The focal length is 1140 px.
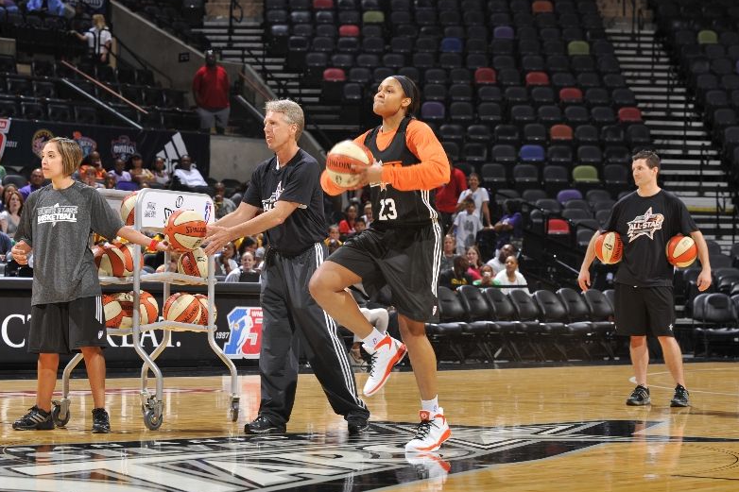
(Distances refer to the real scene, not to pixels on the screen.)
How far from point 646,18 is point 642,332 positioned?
20.7 m

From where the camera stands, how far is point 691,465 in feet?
16.0

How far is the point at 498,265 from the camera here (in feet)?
52.3

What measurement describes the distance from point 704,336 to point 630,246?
864 centimetres

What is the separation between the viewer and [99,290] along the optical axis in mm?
6275

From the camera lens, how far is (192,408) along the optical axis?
7.74 metres

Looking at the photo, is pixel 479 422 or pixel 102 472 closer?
pixel 102 472

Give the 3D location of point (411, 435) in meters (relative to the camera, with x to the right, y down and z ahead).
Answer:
(0.22, 0.99, 5.96)

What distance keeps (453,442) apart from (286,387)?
1036mm

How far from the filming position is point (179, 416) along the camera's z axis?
7.12 metres

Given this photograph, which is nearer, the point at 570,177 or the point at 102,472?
the point at 102,472

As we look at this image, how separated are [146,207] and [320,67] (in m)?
15.9

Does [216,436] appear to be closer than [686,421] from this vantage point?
Yes

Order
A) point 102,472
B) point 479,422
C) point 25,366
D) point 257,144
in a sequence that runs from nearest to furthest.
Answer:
point 102,472 < point 479,422 < point 25,366 < point 257,144

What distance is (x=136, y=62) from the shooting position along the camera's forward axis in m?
22.7

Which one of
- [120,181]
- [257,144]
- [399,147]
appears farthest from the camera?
[257,144]

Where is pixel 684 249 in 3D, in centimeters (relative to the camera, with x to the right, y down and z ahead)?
(222, 3, 808)

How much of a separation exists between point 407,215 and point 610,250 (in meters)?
3.26

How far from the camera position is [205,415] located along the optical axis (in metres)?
7.27

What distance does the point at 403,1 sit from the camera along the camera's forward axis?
25.1m

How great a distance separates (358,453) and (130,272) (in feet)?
7.86

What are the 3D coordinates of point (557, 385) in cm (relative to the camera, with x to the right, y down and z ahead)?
(170, 127, 1039)

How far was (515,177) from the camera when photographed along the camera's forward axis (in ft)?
64.5
